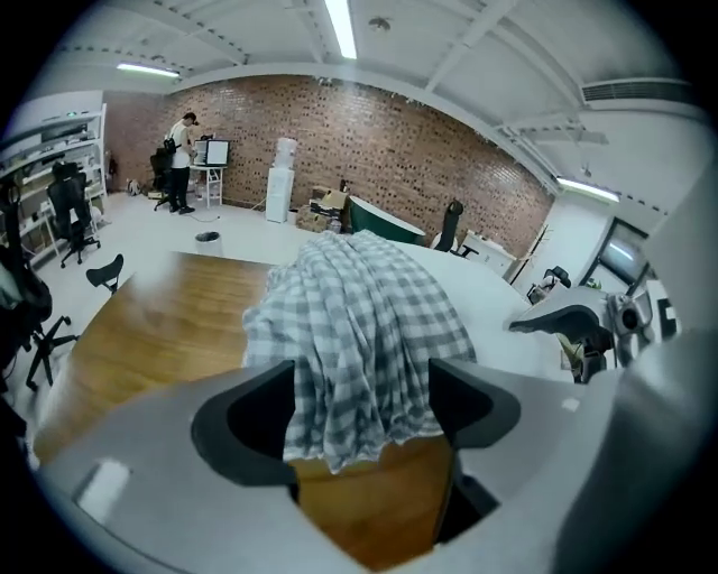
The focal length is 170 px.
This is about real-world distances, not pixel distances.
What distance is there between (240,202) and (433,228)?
12.366 feet

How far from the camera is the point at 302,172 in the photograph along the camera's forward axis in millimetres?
2511

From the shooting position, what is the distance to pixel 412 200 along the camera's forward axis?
282.4cm

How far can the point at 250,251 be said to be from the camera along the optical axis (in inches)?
67.33

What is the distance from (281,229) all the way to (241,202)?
1.289 meters

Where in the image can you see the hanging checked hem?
(359, 314)

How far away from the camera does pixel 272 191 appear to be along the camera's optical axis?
7.458 ft

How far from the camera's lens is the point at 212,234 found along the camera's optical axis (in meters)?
1.248

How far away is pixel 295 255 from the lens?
1.940 metres

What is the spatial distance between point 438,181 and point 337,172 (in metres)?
1.776

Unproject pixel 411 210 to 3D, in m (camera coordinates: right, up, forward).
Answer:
(0.864, 1.266, 2.915)

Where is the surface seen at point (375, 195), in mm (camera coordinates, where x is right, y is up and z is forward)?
(199, 1463, 2778)

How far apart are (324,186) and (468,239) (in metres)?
2.871

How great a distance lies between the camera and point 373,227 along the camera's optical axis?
2.411 metres

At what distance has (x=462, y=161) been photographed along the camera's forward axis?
243.9cm
